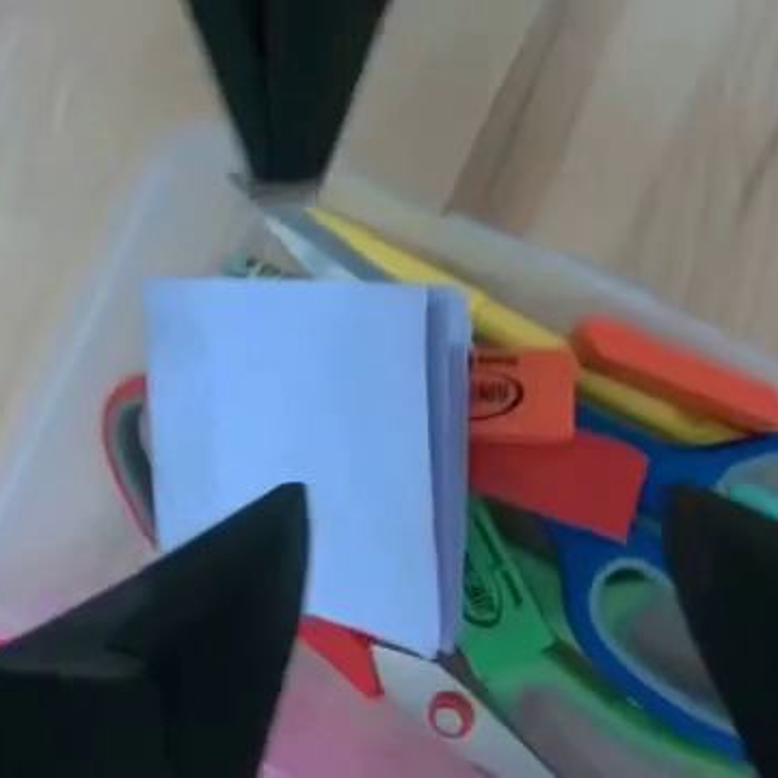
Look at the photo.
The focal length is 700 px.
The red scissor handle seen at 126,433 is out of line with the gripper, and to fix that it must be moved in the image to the right.
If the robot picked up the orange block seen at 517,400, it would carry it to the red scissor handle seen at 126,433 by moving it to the left in the frame.
